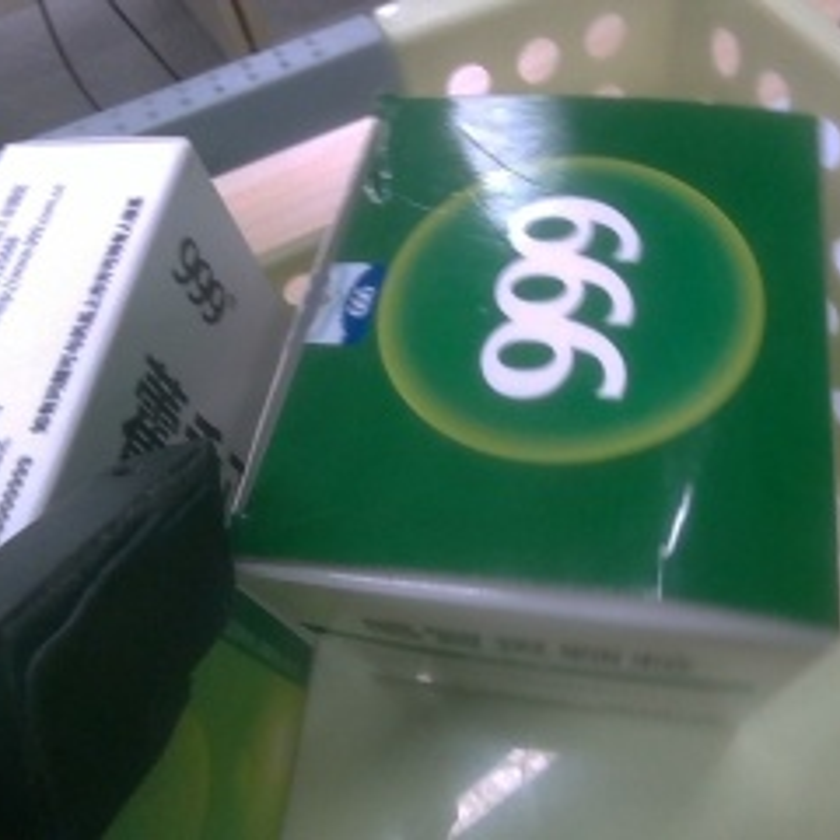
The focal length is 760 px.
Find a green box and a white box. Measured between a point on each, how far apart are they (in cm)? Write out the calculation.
Green box: at (540, 505), depth ≈ 9.4 cm
White box: at (89, 348), depth ≈ 9.0 cm
Offset across the image ≈ 5.7 cm
Depth offset = 9.4 − 9.0 = 0.4 cm
Total distance = √(offset across the image² + depth offset²) = √(5.7² + 0.4²) = 5.7 cm
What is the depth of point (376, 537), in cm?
9.4
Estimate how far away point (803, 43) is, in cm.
12.8
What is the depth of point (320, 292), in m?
0.114
